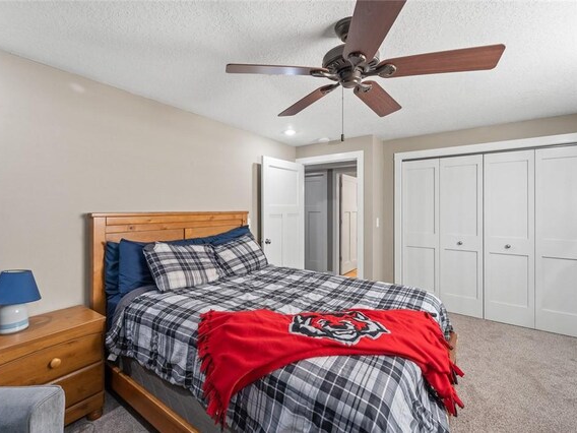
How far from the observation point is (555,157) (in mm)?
3159

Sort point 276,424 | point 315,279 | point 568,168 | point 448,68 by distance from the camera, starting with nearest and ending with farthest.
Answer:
1. point 276,424
2. point 448,68
3. point 315,279
4. point 568,168

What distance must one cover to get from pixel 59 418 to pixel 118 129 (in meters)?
2.06

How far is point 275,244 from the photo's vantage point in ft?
12.7

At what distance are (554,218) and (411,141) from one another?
69.8 inches

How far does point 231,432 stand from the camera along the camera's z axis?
1314 mm

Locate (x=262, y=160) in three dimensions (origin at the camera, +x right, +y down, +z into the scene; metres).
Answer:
(-0.34, -0.73, 3.62)

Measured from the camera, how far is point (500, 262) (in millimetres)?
3479

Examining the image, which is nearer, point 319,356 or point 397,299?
point 319,356

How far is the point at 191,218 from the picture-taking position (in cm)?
289

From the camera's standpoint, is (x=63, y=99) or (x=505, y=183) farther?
(x=505, y=183)

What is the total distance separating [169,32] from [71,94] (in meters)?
1.05

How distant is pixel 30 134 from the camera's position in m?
1.88

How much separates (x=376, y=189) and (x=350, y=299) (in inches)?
91.0

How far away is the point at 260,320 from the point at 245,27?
1635 millimetres

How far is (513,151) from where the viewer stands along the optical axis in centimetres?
337

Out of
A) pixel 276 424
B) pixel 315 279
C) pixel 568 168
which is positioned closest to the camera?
pixel 276 424

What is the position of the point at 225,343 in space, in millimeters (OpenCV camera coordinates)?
(-305, 604, 1337)

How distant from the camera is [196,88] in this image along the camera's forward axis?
7.80 feet

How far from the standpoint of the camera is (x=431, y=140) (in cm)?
383

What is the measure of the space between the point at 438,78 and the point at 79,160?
2865mm

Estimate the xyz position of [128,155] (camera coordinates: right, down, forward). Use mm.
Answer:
(-1405, -539, 2424)

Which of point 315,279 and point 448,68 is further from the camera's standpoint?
point 315,279
